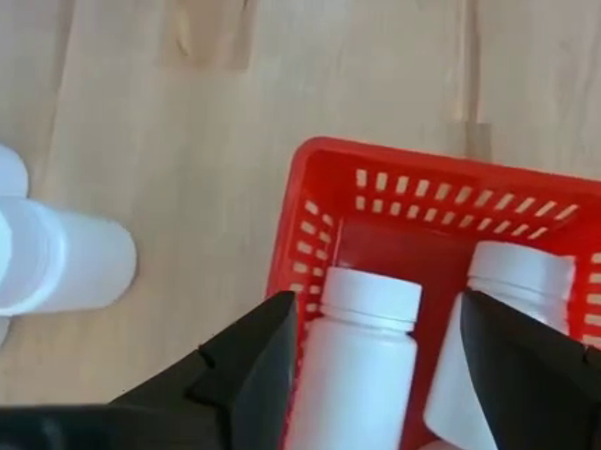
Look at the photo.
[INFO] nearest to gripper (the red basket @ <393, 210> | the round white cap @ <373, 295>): the round white cap
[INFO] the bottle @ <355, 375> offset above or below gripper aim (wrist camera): down by 4.0 cm
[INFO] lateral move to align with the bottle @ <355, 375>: left by 0.7 cm
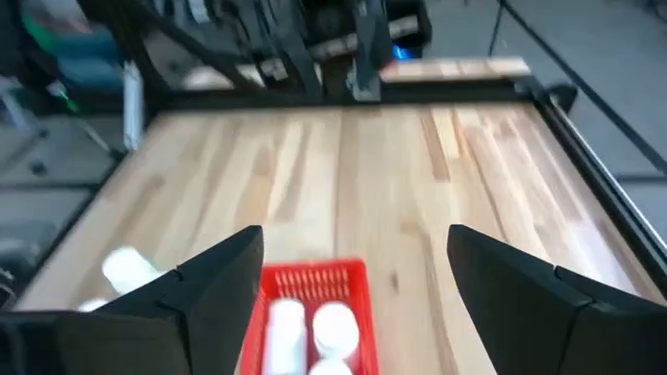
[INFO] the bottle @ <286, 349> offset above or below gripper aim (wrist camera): down by 19.0 cm
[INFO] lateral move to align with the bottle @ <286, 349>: left by 5.2 cm
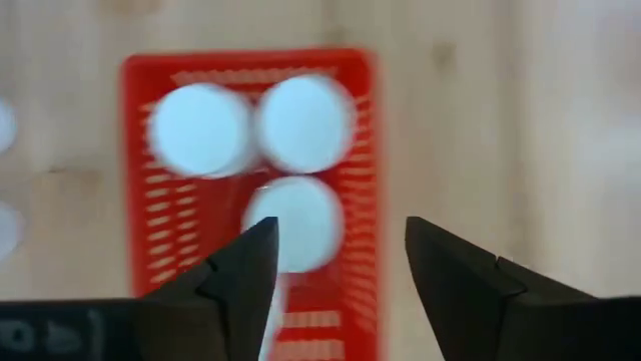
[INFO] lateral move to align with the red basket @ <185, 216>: left by 8.3 cm
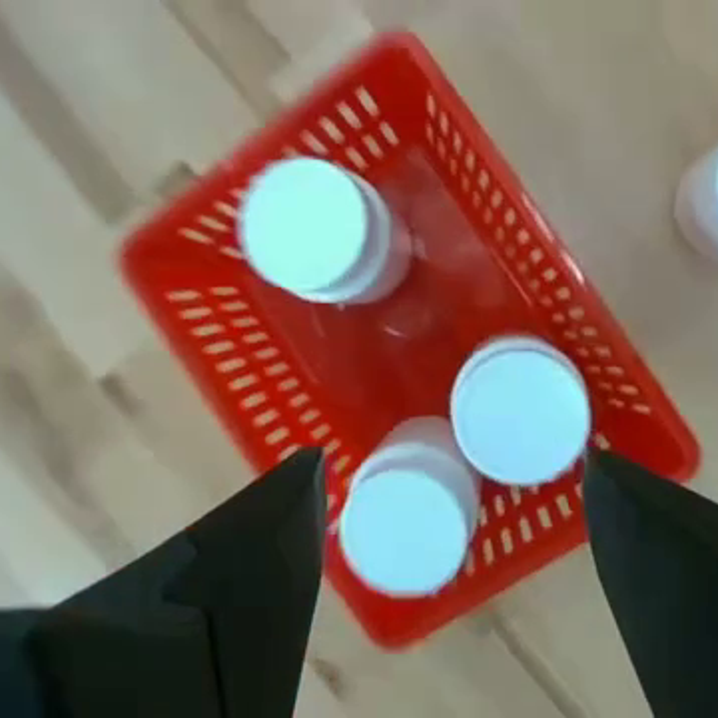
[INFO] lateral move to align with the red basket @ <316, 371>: left by 4.2 cm
